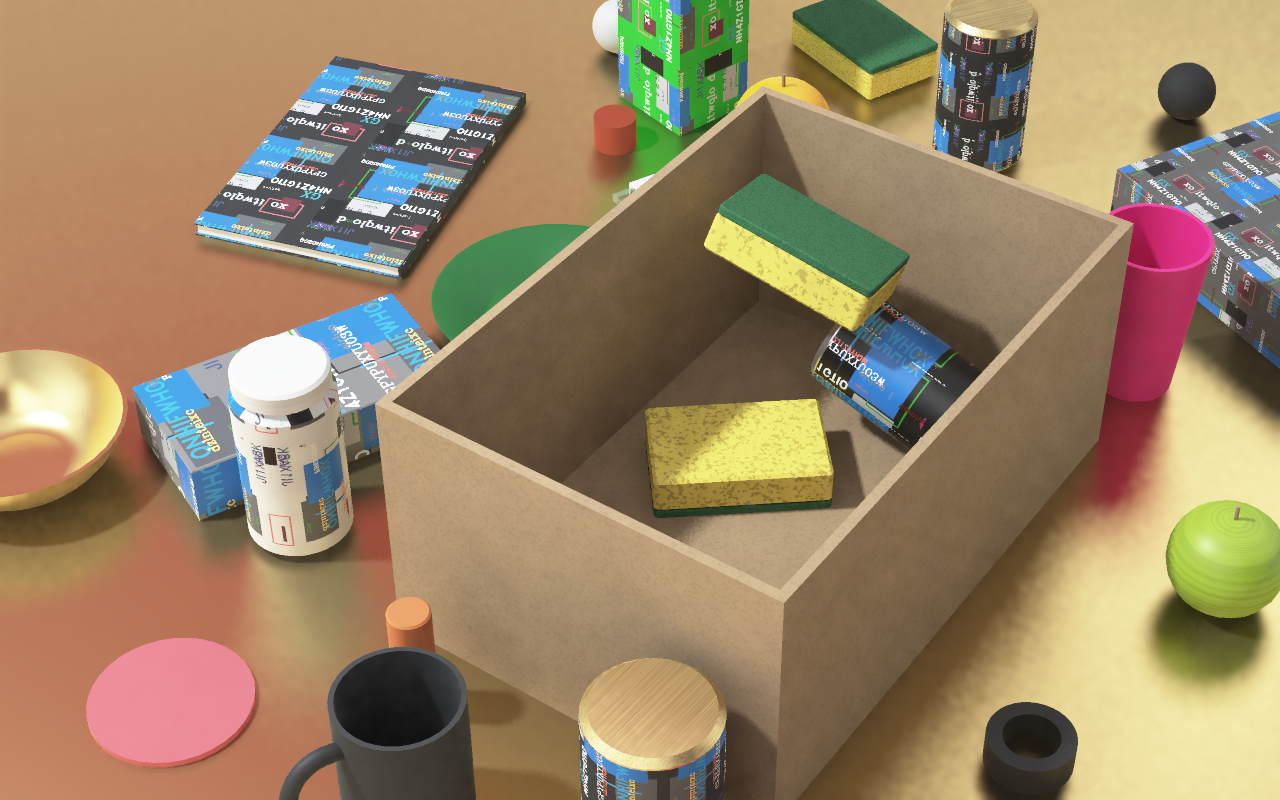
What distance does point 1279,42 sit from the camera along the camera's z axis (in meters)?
1.818

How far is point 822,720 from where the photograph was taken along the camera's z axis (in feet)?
4.019

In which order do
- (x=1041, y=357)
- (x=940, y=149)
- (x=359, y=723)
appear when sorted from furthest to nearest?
(x=940, y=149) > (x=1041, y=357) > (x=359, y=723)

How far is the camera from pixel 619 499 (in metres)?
1.416

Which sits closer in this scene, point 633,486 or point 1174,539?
point 1174,539

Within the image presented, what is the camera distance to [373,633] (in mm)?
1335

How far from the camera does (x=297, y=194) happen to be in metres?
1.653

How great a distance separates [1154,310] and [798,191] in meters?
0.239

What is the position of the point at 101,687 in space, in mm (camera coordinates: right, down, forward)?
(-305, 163, 1299)

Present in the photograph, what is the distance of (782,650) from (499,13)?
0.866 meters

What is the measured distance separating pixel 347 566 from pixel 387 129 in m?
0.454

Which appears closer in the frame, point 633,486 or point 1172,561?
point 1172,561

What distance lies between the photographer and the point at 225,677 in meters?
1.304

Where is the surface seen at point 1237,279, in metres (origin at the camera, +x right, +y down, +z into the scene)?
(0.395, -0.080, 1.519)

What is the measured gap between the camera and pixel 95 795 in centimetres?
124.4

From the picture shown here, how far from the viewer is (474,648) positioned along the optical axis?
4.281 feet

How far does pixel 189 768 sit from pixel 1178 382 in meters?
0.681

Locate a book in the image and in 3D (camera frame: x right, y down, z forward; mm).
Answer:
[363, 167], at (-202, -170, 1678)
